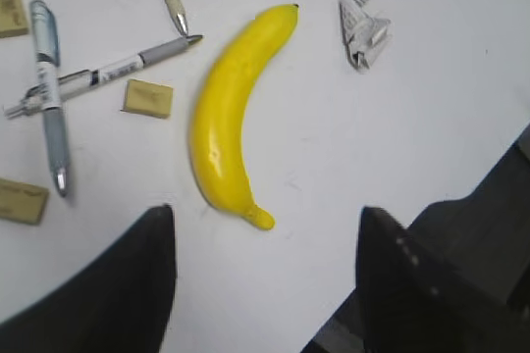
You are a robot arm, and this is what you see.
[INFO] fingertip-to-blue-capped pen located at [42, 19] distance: 0.268 m
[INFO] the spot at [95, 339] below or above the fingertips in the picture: below
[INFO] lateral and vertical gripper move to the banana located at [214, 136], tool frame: left by 0.032 m and down by 0.060 m
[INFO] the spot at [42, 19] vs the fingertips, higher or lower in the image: higher
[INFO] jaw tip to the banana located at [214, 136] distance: 0.217 m
